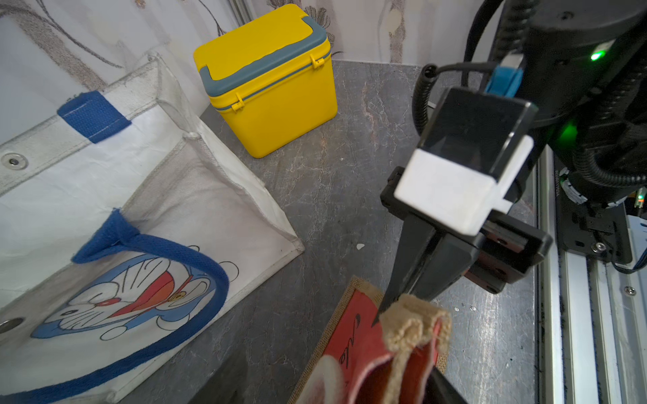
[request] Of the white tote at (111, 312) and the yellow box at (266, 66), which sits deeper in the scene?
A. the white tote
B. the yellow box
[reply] B
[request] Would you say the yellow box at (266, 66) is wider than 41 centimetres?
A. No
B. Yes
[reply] A
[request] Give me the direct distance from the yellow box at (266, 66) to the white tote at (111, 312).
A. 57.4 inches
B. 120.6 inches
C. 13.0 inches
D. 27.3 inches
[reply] C
